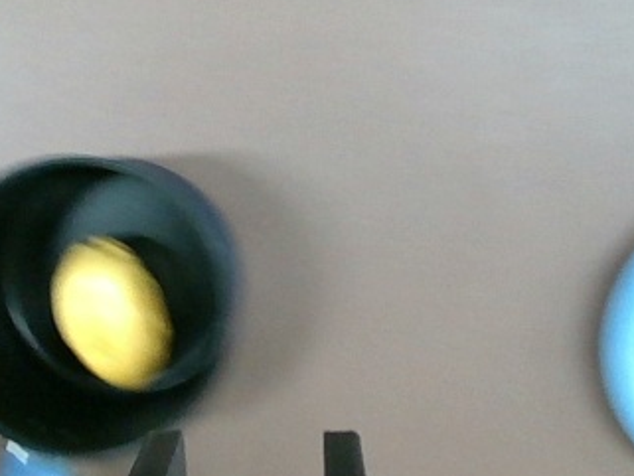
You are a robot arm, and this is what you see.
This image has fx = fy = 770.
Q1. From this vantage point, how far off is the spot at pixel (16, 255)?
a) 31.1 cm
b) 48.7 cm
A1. b

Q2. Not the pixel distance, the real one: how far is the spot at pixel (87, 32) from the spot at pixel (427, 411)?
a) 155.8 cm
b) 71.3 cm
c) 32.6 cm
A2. c

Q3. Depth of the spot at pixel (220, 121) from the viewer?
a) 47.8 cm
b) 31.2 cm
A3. a

